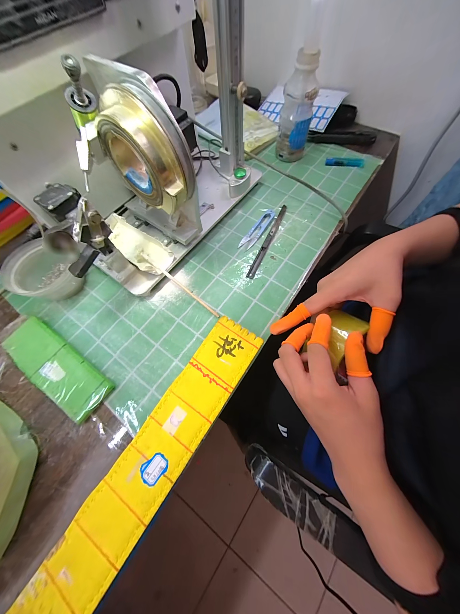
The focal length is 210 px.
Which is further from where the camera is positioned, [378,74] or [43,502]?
[378,74]

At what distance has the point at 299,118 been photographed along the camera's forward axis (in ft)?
1.278

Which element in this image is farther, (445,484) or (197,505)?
(197,505)

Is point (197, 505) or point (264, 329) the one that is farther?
point (197, 505)

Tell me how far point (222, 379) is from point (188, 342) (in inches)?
3.08

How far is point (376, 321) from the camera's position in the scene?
9.54 inches

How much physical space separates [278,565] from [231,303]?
3.188 ft

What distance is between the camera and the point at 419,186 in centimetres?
52.2

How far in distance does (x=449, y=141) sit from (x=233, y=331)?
62.4 centimetres

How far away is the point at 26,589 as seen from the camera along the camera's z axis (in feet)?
0.622

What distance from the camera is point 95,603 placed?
0.185 metres

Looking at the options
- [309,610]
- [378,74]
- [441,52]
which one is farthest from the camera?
[309,610]

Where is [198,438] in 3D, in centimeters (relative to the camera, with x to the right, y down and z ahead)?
(-3.6, 14.9, 23.2)

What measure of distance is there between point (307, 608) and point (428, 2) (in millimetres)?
1501

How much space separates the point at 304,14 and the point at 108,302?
93.3 cm

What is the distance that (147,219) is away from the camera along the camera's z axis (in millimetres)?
354

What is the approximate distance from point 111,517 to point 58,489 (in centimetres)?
8.5

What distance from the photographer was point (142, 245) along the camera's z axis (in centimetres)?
35.3

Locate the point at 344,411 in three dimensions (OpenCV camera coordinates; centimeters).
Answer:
(11.2, 10.1, 19.9)

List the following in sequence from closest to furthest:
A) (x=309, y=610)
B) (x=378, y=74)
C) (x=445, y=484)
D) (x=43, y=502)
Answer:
(x=445, y=484) < (x=43, y=502) < (x=378, y=74) < (x=309, y=610)

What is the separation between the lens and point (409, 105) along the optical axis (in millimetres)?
448

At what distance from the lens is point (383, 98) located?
45.9cm

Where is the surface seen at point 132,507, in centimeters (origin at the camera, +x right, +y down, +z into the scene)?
(-9.9, 20.4, 21.0)
